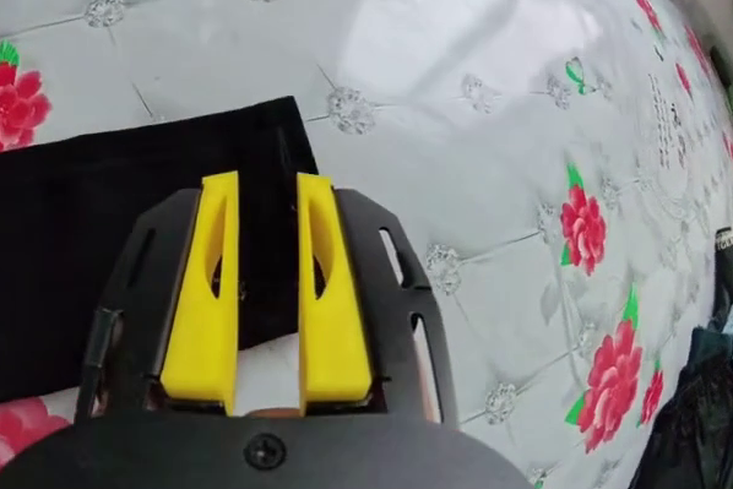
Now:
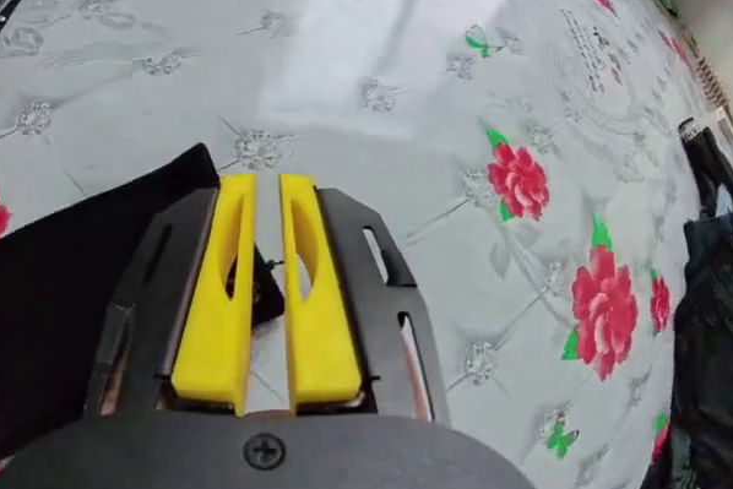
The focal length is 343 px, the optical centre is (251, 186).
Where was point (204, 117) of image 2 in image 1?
[299, 58]
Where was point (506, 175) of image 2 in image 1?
[575, 220]
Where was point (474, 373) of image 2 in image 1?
[493, 412]
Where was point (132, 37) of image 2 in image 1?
out of view
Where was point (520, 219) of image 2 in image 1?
[575, 269]
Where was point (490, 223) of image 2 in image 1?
[550, 263]
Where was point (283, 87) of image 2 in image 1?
[387, 54]
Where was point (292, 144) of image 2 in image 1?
[385, 115]
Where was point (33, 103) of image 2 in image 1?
out of view
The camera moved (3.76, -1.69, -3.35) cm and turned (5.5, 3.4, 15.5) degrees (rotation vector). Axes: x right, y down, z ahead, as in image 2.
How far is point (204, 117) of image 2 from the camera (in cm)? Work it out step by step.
In image 1: (299, 58)
Lens distortion: small
With the camera's turn undone = (299, 58) rotated by (-5.5, -3.4, -15.5) degrees = (247, 89)
Parallax in x = 247 − 204 = 43 px
Pixels from centre = 247 − 251 = -4 px
Depth = (focal length × move right − pixels from centre × move ahead) ÷ parallax = (343 × 3.76 − (-4) × (-3.35)) ÷ 43 = (1289.68 − 13.4) ÷ 43 = 1276.28 ÷ 43 = 29.7 cm
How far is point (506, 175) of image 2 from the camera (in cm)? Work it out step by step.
In image 1: (575, 220)
Lens distortion: too large to triangulate
Estimated depth ≈ 29.5 cm
